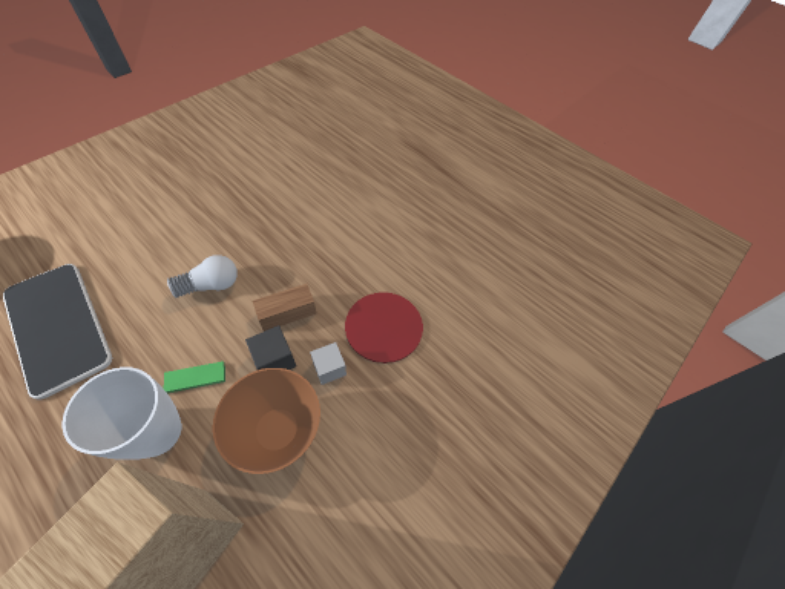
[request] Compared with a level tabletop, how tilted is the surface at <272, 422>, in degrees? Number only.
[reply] 0
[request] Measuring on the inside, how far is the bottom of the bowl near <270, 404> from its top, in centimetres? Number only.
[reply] 4.6
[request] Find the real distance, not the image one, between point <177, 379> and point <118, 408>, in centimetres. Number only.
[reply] 5.8
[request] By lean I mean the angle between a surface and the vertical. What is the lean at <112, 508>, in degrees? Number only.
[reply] 90
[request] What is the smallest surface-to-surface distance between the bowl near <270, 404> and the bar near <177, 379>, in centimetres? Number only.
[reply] 4.6
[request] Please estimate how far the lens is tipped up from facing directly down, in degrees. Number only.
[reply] 32
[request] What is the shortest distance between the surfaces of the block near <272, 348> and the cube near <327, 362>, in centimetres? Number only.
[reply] 1.8
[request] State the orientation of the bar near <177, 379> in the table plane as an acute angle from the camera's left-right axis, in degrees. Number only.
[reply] 14
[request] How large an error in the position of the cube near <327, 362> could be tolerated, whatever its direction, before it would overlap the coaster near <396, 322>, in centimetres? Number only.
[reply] 1.7
